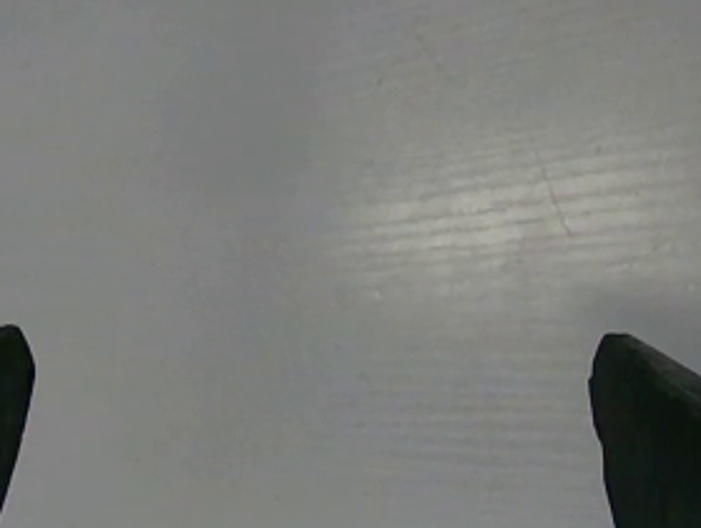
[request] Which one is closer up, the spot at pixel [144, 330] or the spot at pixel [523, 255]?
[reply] The spot at pixel [523, 255]
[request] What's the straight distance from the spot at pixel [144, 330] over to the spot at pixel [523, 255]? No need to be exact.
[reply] 0.14 meters
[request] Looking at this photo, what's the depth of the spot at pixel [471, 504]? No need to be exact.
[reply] 0.28 meters
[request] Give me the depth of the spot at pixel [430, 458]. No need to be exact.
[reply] 0.29 meters
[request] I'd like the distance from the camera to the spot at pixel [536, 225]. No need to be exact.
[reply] 0.27 meters
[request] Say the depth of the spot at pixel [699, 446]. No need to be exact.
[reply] 0.10 meters
